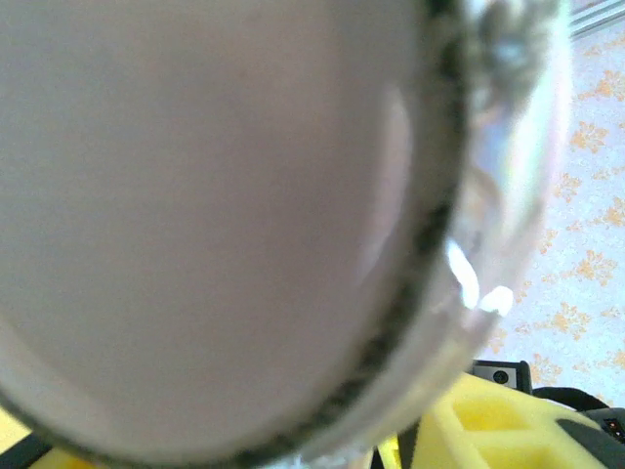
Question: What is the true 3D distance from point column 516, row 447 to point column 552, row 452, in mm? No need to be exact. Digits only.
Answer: 5

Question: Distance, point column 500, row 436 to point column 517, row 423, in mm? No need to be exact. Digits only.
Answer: 9

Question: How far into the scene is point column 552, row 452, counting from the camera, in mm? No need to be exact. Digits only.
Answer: 56

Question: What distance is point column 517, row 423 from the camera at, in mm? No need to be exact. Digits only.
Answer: 66

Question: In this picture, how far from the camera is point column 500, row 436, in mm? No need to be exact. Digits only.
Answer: 60

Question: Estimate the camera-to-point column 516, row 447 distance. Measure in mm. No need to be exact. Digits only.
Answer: 58

